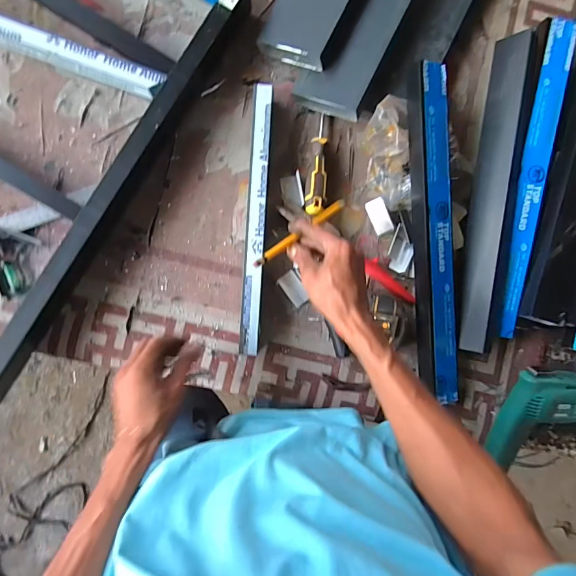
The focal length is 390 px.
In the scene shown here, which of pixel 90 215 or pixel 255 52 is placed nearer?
pixel 90 215

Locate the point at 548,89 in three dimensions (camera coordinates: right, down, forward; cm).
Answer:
(36.9, -28.2, 55.0)

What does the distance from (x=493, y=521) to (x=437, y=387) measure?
22.0cm

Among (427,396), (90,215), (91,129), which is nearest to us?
(427,396)

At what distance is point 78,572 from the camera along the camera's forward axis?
1.071 ft

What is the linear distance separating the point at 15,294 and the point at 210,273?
0.841 ft

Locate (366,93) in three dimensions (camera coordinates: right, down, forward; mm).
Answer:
(105, -260, 517)

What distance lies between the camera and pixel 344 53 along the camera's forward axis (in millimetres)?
530

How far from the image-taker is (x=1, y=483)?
46.89 inches

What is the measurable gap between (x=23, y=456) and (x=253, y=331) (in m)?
1.14

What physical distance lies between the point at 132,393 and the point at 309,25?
20.42 inches

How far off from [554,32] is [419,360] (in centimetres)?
50.1

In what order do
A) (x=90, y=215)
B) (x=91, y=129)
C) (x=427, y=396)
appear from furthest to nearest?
(x=91, y=129)
(x=90, y=215)
(x=427, y=396)

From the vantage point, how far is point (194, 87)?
1.792ft

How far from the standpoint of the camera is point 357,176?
56.5 cm

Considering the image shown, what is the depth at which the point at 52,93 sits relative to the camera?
534 mm

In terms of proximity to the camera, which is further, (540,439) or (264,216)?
(540,439)

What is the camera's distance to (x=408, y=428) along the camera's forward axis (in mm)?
371

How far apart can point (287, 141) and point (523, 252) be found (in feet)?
1.22

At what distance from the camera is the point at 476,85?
585 mm

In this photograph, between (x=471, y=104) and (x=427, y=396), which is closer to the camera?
(x=427, y=396)

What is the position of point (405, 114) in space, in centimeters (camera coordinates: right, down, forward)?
(16.1, -23.8, 53.1)

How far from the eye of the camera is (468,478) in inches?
13.13
